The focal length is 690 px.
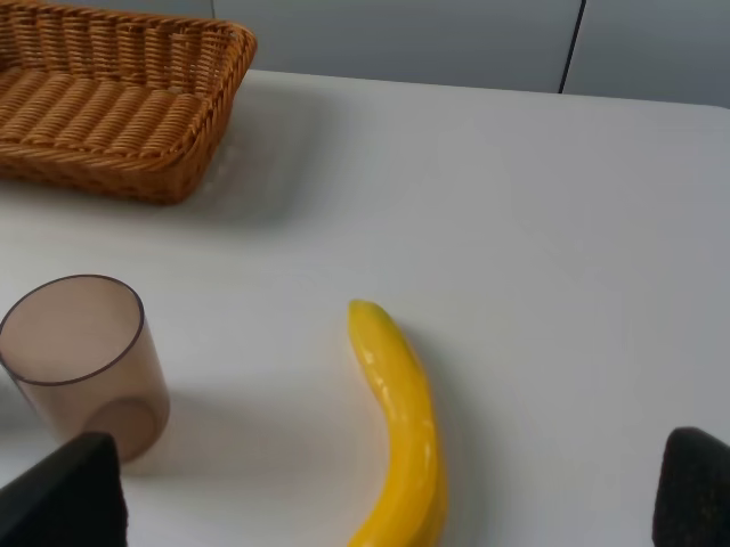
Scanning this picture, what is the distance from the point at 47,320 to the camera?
383mm

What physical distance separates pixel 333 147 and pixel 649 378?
1.018 ft

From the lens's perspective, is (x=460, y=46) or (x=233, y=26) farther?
(x=460, y=46)

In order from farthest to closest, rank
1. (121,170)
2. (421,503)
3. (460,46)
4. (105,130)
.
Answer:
1. (460,46)
2. (105,130)
3. (121,170)
4. (421,503)

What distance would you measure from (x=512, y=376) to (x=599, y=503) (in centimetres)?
9.0

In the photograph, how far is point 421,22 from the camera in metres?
0.75

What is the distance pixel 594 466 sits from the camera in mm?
407

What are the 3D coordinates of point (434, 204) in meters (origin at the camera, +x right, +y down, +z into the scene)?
(0.053, -0.056, 0.550)

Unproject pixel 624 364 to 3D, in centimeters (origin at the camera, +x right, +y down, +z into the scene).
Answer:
(16.7, 5.8, 45.5)

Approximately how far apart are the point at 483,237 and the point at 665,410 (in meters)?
0.17

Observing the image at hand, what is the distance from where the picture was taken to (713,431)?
426mm

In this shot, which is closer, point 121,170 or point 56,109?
point 121,170

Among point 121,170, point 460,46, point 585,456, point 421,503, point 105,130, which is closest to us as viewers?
point 421,503

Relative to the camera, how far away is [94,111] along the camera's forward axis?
604 millimetres

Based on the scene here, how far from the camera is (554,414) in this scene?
429mm

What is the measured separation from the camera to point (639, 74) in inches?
29.47

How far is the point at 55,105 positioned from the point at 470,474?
0.47 meters

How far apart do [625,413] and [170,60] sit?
18.39 inches

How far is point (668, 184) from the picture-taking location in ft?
1.89

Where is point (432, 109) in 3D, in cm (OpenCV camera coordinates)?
(6.0, -15.1, 63.6)

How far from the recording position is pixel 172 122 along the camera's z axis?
1.948 ft

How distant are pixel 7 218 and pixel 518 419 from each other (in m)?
0.40

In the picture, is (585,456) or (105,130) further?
(105,130)
